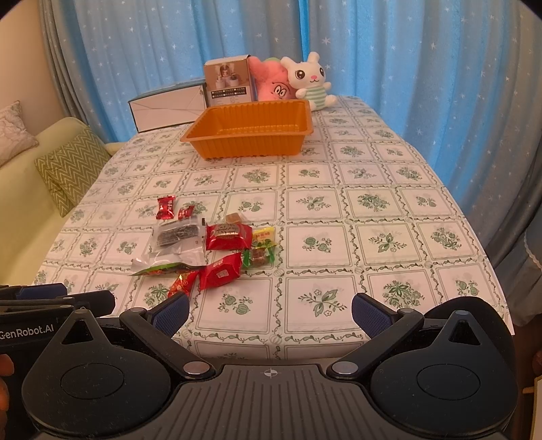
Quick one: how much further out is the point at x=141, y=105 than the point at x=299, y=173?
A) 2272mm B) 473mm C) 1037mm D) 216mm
D
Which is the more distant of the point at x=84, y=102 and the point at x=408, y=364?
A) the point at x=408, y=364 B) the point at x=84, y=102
B
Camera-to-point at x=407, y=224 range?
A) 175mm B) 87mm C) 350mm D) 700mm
C
